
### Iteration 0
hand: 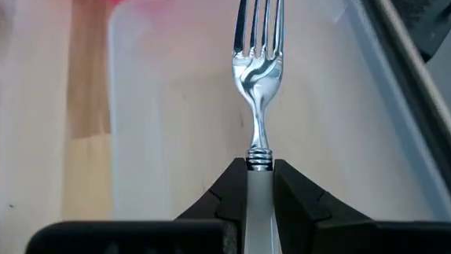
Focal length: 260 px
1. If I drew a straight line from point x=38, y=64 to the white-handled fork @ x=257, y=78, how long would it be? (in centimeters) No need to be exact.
About 18 cm.
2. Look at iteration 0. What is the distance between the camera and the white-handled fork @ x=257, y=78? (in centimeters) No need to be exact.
About 9 cm.

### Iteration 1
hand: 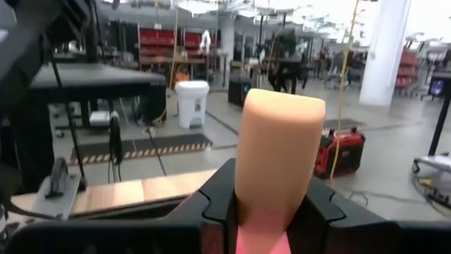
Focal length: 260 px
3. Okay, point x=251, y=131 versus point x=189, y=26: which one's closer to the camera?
Point x=251, y=131.
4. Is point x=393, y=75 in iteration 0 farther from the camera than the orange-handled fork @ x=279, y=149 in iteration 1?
Yes.
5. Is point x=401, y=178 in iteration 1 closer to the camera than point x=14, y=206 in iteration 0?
No.
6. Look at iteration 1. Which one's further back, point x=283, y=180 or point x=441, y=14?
Point x=441, y=14.
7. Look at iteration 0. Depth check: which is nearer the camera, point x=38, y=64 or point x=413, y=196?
Point x=413, y=196.
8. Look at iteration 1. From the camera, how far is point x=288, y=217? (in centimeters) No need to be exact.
About 8 cm.
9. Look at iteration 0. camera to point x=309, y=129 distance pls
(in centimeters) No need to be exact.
About 17 cm.
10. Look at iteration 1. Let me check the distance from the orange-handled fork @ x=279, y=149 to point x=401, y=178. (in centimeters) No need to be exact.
About 279 cm.
